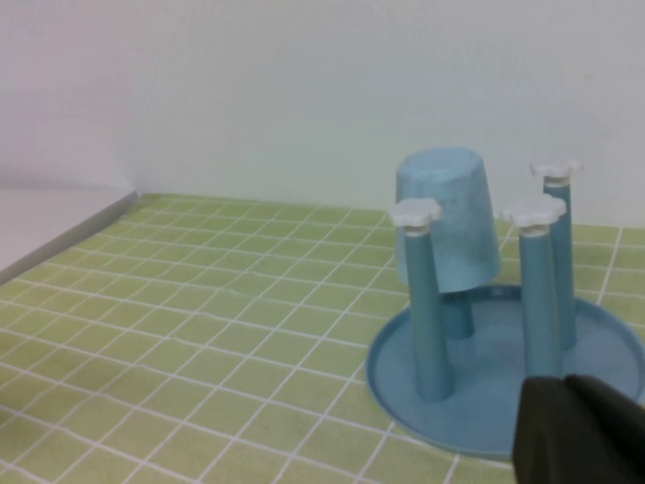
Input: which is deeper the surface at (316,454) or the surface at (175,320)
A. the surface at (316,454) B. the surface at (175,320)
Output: B
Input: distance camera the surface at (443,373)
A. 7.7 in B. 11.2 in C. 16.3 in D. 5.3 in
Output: C
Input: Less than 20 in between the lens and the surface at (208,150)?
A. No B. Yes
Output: A
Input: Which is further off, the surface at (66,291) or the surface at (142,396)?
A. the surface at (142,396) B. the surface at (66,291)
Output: B
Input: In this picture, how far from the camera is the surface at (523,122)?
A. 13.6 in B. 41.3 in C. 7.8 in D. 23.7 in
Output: D
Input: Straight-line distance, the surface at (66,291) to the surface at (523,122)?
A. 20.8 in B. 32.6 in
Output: A
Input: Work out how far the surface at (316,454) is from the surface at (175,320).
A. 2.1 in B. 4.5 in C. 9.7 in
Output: C
